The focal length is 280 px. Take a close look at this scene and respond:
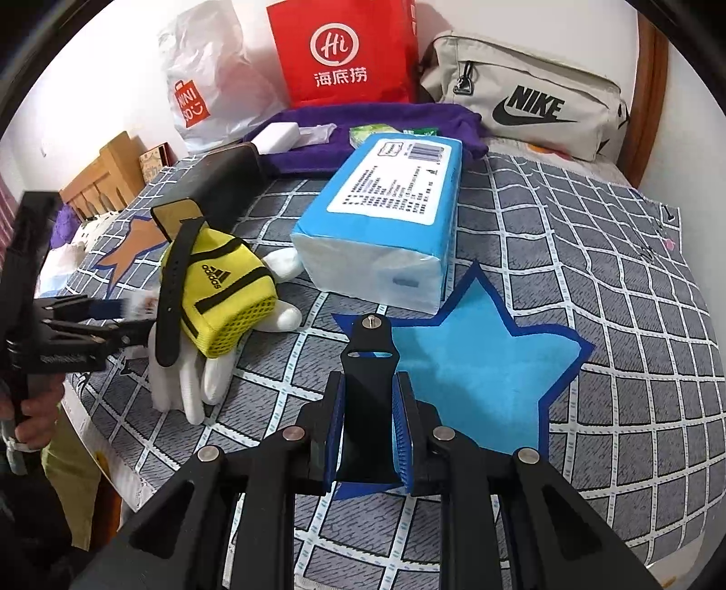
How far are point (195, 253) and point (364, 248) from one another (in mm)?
131

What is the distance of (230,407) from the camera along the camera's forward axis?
0.503 feet

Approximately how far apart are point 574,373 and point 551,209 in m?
0.178

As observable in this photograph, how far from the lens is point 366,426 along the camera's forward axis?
0.358 feet

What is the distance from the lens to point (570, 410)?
4.75 inches

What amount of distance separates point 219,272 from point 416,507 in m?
0.190

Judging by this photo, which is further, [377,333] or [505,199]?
[505,199]

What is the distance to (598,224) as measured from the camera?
0.706 ft

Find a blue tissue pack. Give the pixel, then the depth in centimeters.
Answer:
(385,217), 14.9 centimeters

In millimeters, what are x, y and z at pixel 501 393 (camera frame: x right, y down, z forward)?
(72, 46, 136)

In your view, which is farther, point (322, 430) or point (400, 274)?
point (400, 274)

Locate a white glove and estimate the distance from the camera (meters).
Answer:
(196, 386), 0.143 meters

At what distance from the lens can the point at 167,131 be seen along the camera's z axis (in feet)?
1.879

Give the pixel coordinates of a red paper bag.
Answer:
[345,51]

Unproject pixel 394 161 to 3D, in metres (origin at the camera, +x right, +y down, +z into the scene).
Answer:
(0.019, -0.109, 0.186)

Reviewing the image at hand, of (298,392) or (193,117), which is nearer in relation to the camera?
(298,392)

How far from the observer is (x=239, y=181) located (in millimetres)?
253

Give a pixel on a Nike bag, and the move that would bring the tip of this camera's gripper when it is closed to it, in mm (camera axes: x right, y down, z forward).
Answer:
(527,94), offset (235, -356, 144)

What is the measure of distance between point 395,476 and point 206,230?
0.217 m

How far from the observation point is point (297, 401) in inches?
6.00

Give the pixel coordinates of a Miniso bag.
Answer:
(204, 90)

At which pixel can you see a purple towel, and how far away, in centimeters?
(391, 119), 37.6 centimeters

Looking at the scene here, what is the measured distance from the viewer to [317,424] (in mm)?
82
